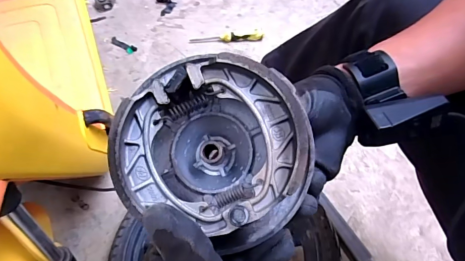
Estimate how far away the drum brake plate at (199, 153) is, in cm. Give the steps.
Edge pixels: (108, 153), (314, 153)
Real span across the view ≈ 13.0 cm
Apparent span = 314 − 108 = 206 px
Focal length ≈ 340 px
Distance from the camera = focal length × real span ÷ apparent span = 340 × 13.0 ÷ 206 = 21.5 cm
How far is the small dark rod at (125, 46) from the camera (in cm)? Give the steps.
Edge pixels: (111, 39), (136, 51)
Real span across the view ≈ 7.9 cm
Apparent span = √((136 − 111)² + (51 − 39)²) = 28 px
Distance from the camera = focal length × real span ÷ apparent span = 340 × 7.9 ÷ 28 = 95.9 cm
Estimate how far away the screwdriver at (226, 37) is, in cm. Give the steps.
Edge pixels: (190, 39), (263, 36)
Real span across the view ≈ 20.5 cm
Apparent span = √((263 − 190)² + (39 − 36)²) = 73 px
Distance from the camera = focal length × real span ÷ apparent span = 340 × 20.5 ÷ 73 = 95.5 cm
